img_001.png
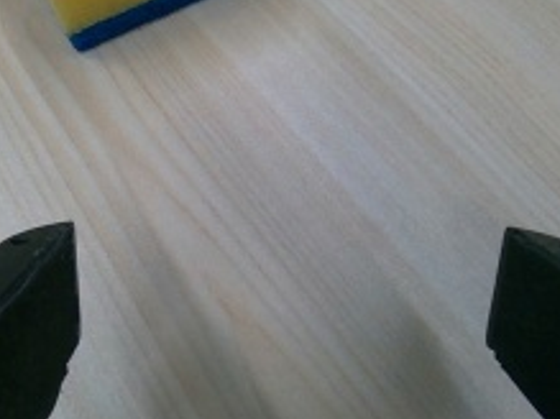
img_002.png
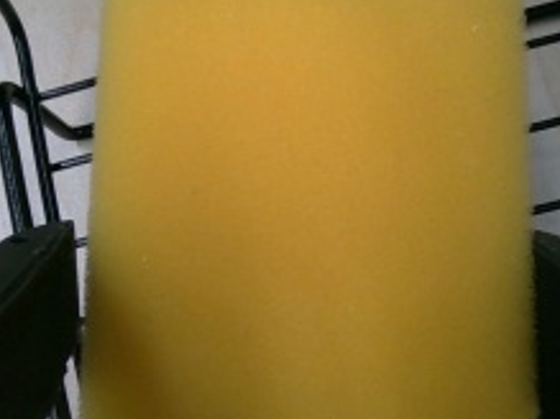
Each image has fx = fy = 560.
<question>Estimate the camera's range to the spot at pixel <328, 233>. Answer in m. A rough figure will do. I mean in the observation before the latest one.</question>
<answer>I'd say 0.13 metres.</answer>
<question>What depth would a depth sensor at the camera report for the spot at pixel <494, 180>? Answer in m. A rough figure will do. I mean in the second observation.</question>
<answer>It's roughly 0.08 metres from the lens.</answer>
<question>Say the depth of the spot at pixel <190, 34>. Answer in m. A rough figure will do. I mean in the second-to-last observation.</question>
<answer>The spot at pixel <190, 34> sits about 0.15 metres away.</answer>
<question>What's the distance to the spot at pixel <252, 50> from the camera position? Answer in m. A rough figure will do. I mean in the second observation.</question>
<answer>It's about 0.08 metres away.</answer>
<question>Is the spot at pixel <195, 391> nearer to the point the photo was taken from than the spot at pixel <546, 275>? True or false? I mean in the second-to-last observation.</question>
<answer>False</answer>
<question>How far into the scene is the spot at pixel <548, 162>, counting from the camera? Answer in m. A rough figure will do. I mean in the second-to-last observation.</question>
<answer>It's roughly 0.14 metres from the lens.</answer>
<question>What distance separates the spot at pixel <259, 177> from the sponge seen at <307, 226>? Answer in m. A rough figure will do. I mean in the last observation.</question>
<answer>About 0.01 metres apart.</answer>
